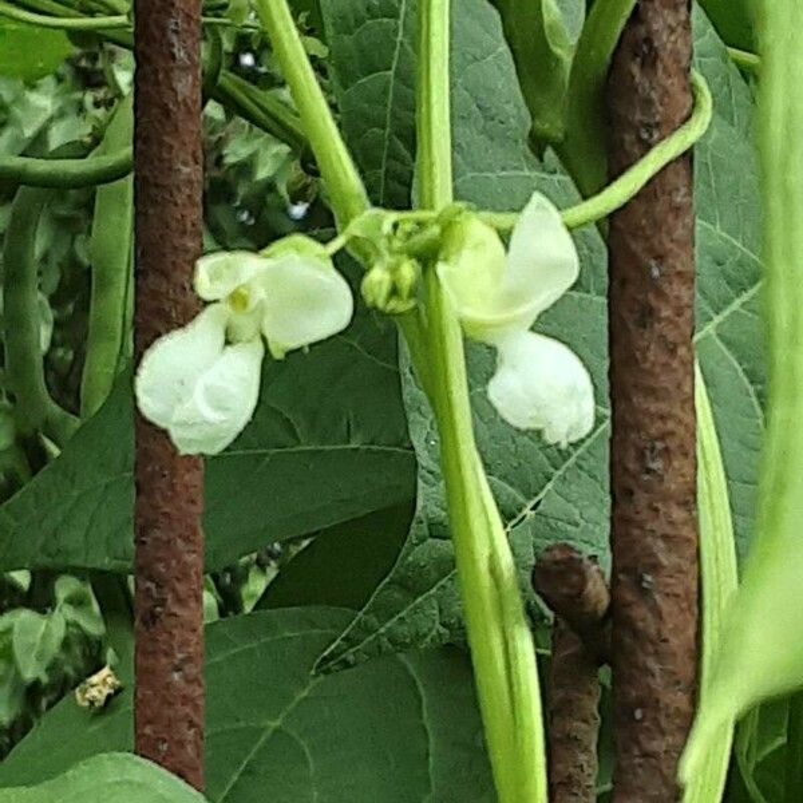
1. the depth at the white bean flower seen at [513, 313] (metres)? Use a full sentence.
The camera sees the white bean flower seen at [513, 313] at a depth of 0.26m.
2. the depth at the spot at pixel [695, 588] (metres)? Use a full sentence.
The camera sees the spot at pixel [695, 588] at a depth of 0.29m.
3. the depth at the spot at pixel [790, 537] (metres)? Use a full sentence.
The camera sees the spot at pixel [790, 537] at a depth of 0.25m.
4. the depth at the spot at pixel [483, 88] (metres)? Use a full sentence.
The camera sees the spot at pixel [483, 88] at a depth of 0.38m.
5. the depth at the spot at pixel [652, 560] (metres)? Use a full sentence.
The camera sees the spot at pixel [652, 560] at a depth of 0.28m.
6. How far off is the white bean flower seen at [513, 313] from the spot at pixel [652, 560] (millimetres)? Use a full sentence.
Taking depth into account, the spot at pixel [652, 560] and the white bean flower seen at [513, 313] are 40mm apart.
